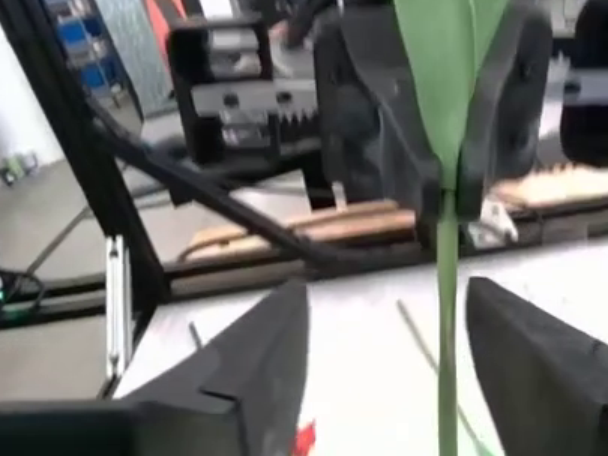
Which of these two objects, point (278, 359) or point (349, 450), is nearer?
point (278, 359)

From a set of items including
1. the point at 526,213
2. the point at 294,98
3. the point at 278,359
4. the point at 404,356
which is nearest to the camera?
the point at 278,359

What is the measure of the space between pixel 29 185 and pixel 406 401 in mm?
4353

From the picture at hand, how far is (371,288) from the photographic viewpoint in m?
0.554

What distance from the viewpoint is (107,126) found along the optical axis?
1.678 ft

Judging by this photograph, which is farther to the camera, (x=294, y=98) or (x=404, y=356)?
(x=404, y=356)

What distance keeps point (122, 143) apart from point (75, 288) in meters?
0.260

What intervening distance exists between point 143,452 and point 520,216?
0.606m

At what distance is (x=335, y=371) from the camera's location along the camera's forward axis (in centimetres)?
46.0

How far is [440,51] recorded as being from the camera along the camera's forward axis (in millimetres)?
103

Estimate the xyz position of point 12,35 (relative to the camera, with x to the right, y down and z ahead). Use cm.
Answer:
(-27.0, -18.0, 46.7)

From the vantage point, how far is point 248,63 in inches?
7.11

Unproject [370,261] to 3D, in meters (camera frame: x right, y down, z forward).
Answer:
(0.079, 0.040, 0.571)

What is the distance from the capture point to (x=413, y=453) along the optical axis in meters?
0.367

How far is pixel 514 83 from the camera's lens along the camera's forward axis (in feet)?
0.480

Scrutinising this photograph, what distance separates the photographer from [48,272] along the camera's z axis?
8.830 ft

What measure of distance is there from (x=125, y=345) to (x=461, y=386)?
355 mm

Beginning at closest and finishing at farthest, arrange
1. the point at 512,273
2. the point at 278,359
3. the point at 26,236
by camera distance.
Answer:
the point at 278,359 → the point at 512,273 → the point at 26,236

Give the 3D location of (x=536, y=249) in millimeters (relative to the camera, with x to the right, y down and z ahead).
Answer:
(267, 25, 537)

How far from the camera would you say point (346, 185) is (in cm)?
18.6

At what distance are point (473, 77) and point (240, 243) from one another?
60.3 centimetres

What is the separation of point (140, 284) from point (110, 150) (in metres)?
0.168

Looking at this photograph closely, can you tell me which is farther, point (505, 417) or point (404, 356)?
point (404, 356)
